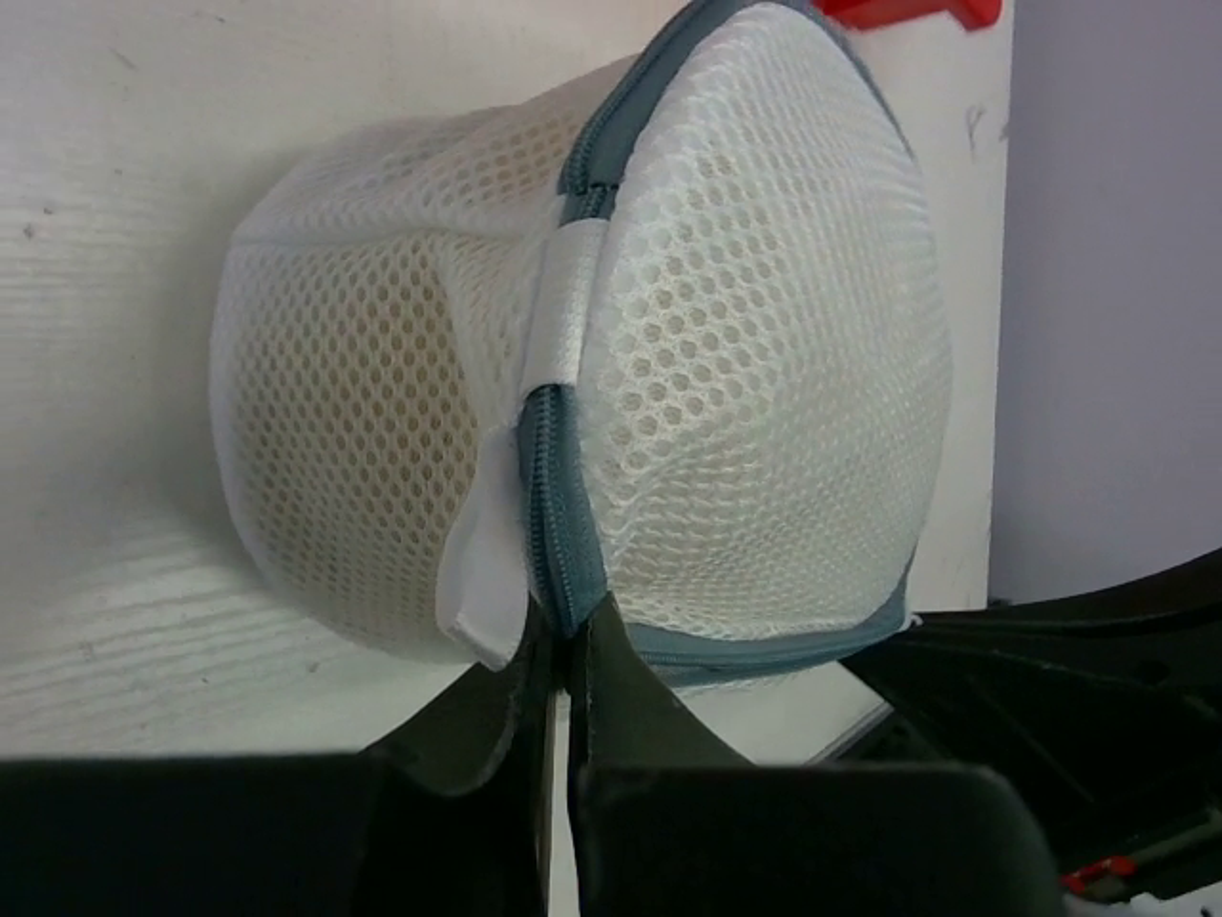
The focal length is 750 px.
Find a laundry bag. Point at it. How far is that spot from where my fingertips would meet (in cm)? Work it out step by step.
Where the fingertips would meet: pixel (582, 587), depth ≈ 14.8 cm
Laundry bag: pixel (583, 342), depth ≈ 11.9 cm
Forward = object depth - fingertip depth = 11.9 - 14.8 = -2.9 cm
Right of the fingertips ≈ 0.2 cm
Down from the fingertips ≈ -4.4 cm
Total distance = √(forward² + right² + down²) = √((-2.9)² + 0.2² + (-4.4)²) = 5.3 cm
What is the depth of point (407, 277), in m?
0.15
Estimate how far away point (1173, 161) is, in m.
0.62
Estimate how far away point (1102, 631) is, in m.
0.21
